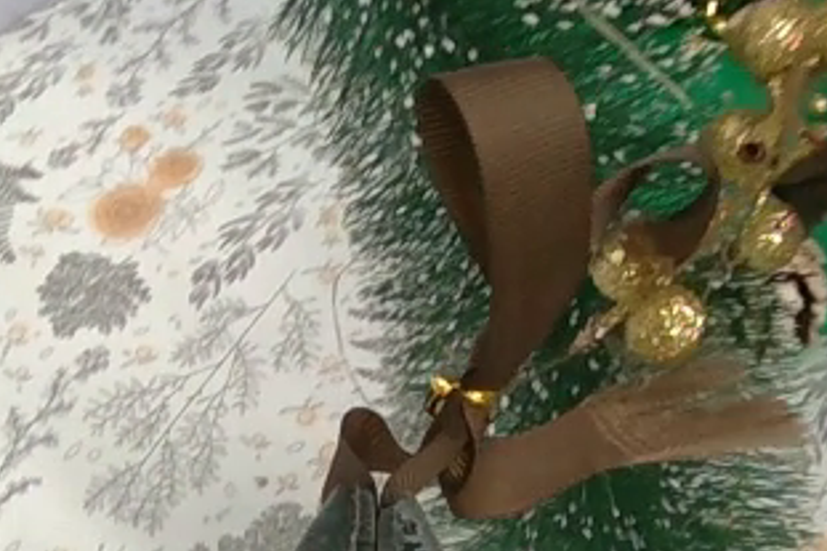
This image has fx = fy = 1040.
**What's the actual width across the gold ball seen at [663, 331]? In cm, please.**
1.4 cm.

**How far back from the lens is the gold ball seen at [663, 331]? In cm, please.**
17.3 cm.

